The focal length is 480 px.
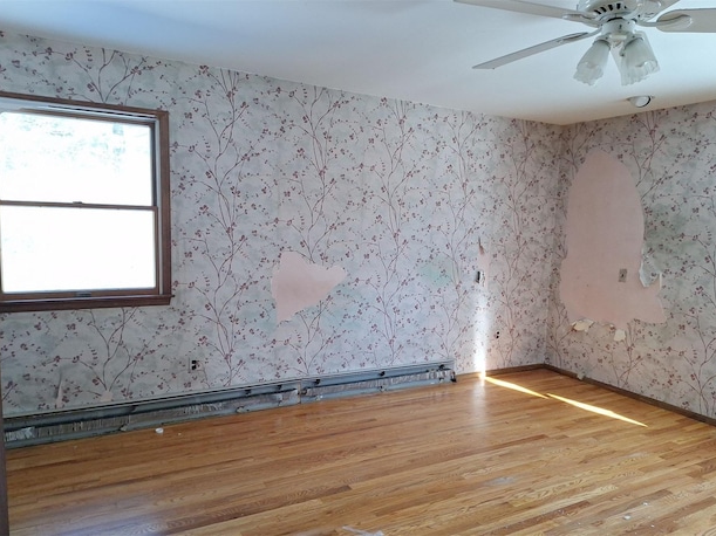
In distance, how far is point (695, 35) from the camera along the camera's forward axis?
7.49 feet

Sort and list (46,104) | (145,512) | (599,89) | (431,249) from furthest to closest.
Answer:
(431,249)
(599,89)
(46,104)
(145,512)

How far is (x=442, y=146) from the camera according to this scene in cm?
398

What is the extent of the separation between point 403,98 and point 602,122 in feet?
6.02

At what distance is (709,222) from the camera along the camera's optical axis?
3.46 metres

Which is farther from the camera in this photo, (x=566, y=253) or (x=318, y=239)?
(x=566, y=253)

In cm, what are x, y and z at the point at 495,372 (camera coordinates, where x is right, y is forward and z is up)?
(127, 446, -97)

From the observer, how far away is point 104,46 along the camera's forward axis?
2.73 m

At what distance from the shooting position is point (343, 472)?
260cm

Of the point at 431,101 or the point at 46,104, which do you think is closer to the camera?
the point at 46,104

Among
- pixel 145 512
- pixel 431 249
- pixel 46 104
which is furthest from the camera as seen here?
pixel 431 249

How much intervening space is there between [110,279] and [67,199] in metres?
0.53

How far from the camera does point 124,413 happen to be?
3.02 meters

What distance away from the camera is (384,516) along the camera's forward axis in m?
2.20

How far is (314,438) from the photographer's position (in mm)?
3004

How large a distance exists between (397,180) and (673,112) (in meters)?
2.13

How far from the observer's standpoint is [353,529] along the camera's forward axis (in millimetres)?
2103

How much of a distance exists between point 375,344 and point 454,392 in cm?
76

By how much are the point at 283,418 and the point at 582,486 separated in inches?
73.4

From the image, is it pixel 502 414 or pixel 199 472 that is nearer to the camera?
pixel 199 472

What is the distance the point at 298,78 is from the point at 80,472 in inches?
106

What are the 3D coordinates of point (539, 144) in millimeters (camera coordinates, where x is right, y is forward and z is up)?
(1679, 4448, 1144)

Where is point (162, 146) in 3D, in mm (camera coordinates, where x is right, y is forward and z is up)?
(-1224, 2988, 759)
